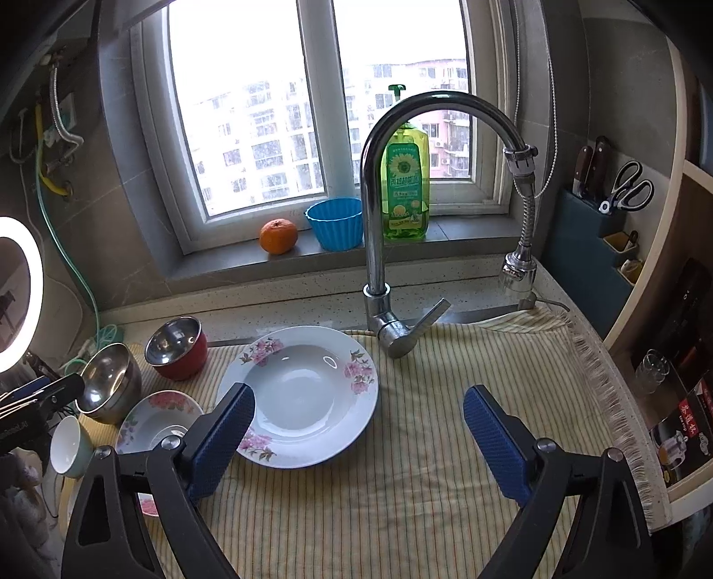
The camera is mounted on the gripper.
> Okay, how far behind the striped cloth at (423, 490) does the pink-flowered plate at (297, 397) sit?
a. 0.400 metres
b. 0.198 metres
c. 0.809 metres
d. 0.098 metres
d
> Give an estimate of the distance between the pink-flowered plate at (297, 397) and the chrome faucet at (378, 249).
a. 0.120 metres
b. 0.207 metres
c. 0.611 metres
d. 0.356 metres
b
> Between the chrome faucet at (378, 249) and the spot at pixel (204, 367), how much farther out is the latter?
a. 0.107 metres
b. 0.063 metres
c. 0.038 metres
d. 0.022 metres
b
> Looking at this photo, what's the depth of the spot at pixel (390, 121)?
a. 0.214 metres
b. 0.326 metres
a
